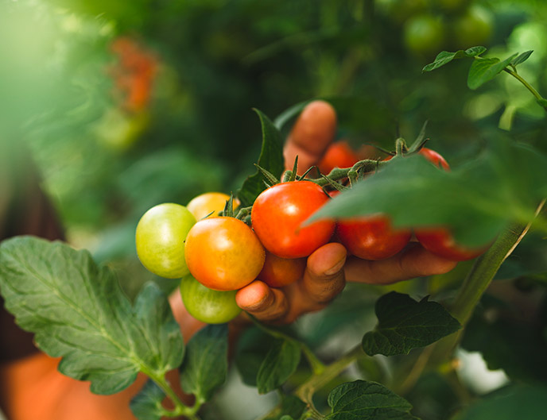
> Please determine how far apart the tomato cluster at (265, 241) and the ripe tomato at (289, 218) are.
Approximately 0.9 inches.
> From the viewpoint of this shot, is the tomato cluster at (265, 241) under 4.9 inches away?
No.
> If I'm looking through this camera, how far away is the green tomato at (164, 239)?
Approximately 12.3 inches.
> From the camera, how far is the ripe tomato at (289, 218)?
Approximately 10.9 inches.
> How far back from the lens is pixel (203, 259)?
Approximately 11.4 inches.
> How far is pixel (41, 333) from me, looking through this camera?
Approximately 13.5 inches.
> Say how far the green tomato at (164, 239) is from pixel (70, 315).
Approximately 3.3 inches.
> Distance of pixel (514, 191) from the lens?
Approximately 8.7 inches.
